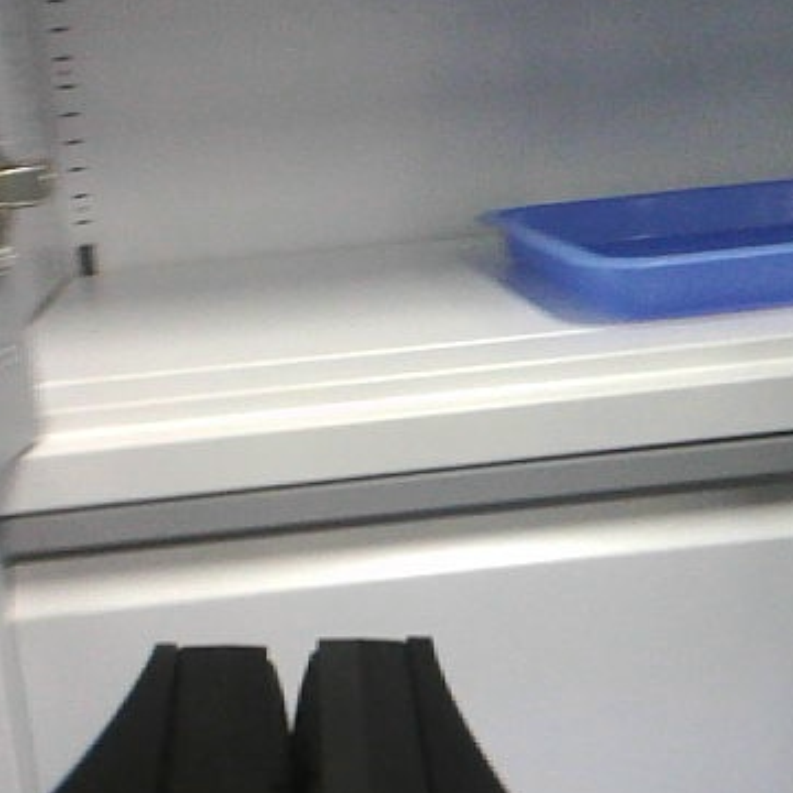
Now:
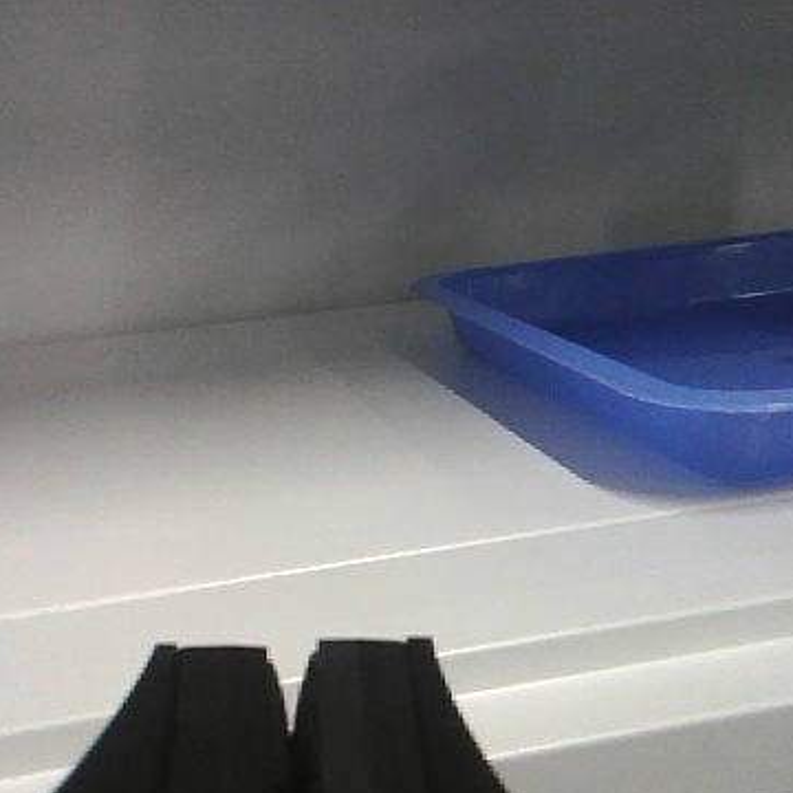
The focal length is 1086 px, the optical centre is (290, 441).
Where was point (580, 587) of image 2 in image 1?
[523, 355]
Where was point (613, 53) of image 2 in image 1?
[653, 49]
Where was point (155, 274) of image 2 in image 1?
[302, 213]
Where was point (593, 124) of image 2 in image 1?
[636, 102]
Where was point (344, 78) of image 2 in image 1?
[445, 69]
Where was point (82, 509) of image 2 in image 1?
[255, 333]
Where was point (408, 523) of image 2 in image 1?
[442, 335]
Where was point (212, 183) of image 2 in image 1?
[345, 147]
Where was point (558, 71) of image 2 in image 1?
[609, 63]
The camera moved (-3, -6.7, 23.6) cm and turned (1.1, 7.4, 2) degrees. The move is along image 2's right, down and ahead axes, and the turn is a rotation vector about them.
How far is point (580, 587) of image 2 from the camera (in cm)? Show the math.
Same point in image 1: (523, 355)
Lens distortion: small
With the camera's turn undone = (523, 355) rotated by (-1.1, -7.4, -2) degrees = (377, 372)
Disparity in y = 372 − 587 = -215 px
Pixels from centre = 372 − 441 = -69 px
Depth = (focal length × move down − pixels from centre × move ahead) ÷ disparity = (1086 × (-6.7) − (-69) × 23.6) ÷ (-215) = (-7276.2 − (-1628.4)) ÷ (-215) = -5647.8 ÷ (-215) = 26.3 cm
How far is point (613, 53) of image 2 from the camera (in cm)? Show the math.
Same point in image 1: (653, 49)
Lens distortion: small
With the camera's turn undone = (653, 49) rotated by (-1.1, -7.4, -2) degrees = (488, 75)
Disparity in x = 488 − 613 = -125 px
Pixels from centre = 488 − 290 = 198 px
Depth = (focal length × move right − pixels from centre × move ahead) ÷ disparity = (1086 × (-3) − 198 × 23.6) ÷ (-125) = (-3258 − 4672.8) ÷ (-125) = -7930.8 ÷ (-125) = 63.4 cm
